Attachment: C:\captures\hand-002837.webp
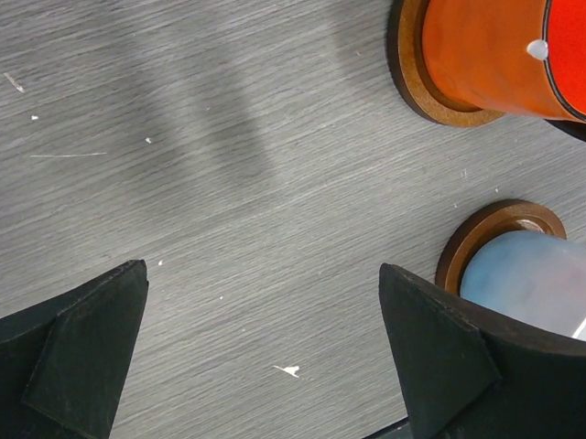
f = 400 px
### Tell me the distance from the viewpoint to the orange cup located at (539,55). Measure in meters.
0.159 meters

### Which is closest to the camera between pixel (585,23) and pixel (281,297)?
pixel (585,23)

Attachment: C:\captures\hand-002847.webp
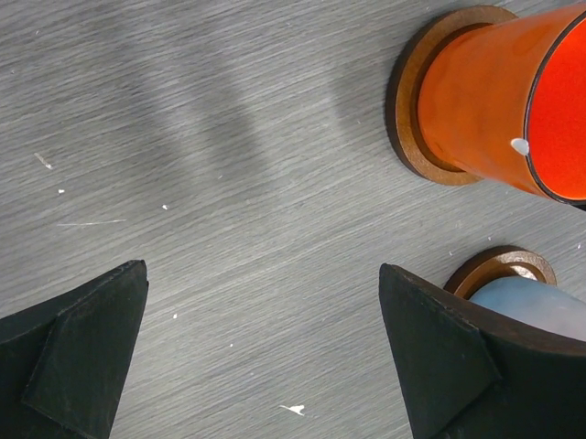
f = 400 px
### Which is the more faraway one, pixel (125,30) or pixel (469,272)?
pixel (469,272)

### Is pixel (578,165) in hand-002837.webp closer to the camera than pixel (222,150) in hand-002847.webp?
no

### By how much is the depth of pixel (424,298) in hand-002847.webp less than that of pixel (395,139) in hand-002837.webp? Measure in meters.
0.148 meters

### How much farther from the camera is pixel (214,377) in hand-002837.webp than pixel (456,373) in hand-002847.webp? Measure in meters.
0.181 meters

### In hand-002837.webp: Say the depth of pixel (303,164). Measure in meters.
0.243 meters

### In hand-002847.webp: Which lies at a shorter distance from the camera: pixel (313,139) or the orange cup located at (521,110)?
the orange cup located at (521,110)

